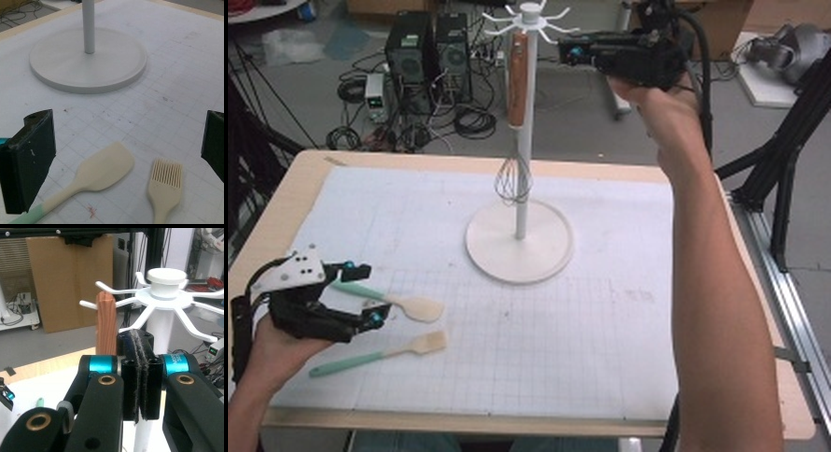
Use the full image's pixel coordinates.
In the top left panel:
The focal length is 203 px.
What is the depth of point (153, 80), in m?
0.332
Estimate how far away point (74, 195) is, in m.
0.196
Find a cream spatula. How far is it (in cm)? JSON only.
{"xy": [98, 175], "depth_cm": 21.2}
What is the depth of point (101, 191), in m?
0.200
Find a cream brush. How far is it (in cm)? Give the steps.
Position in the image: (165, 179)
Endpoints: (148, 189), (182, 195)
Apparent span = sqrt((182 - 148)^2 + (195 - 189)^2) = 35 px
Actual span ≈ 3.3 cm
Depth = focal length * actual span / apparent span = 203 * 3.3 / 35 = 19.1 cm
